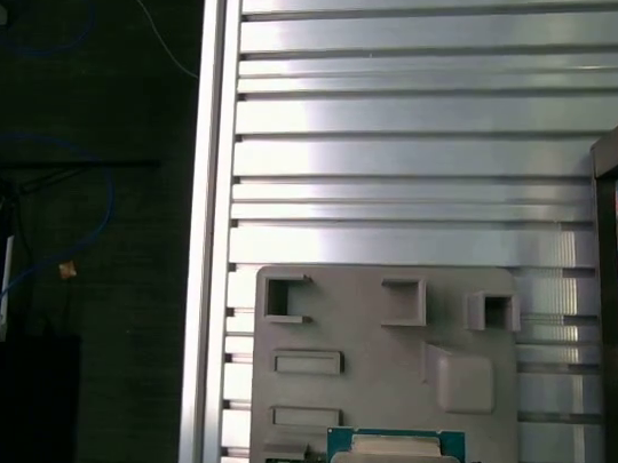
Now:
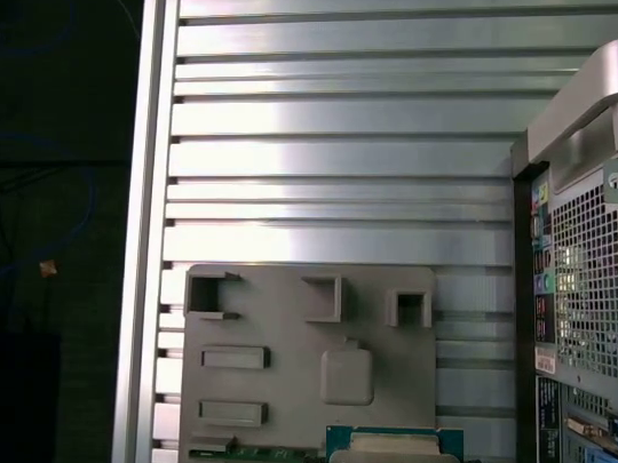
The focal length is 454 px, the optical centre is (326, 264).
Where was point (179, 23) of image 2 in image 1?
[241, 19]
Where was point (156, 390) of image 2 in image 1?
[223, 396]
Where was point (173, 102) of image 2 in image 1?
[237, 99]
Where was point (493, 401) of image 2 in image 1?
[577, 407]
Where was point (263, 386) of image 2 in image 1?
[338, 392]
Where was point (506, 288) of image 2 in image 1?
[587, 290]
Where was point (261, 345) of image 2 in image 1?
[336, 350]
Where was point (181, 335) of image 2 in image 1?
[250, 339]
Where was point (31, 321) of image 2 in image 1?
[51, 324]
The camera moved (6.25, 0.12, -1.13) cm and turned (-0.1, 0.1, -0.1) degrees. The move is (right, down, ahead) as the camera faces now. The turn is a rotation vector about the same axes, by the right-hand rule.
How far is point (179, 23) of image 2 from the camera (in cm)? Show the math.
Match in image 1: (241, 19)
Lens distortion: small
With the camera's turn undone = (241, 19) rotated by (0.1, -0.1, 0.1) degrees = (241, 18)
Shift in x = 241 - 179 = 62 px
Pixels from centre = 241 - 326 = -85 px
Depth = (focal length × move right - pixels from centre × move ahead) / shift = (454 × 6.25 - (-85) × (-1.13)) / 62 = (2837.5 - 96.05) / 62 = 2741.45 / 62 = 44.2 cm
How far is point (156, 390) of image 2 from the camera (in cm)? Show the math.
Match in image 1: (223, 396)
Lens distortion: small
With the camera's turn undone = (223, 396) rotated by (0.1, -0.1, 0.1) degrees = (222, 395)
Shift in x = 222 - 156 = 66 px
Pixels from centre = 222 - 326 = -104 px
Depth = (focal length × move right - pixels from centre × move ahead) / shift = (454 × 6.25 - (-104) × (-1.13)) / 66 = (2837.5 - 117.52) / 66 = 2719.98 / 66 = 41.2 cm
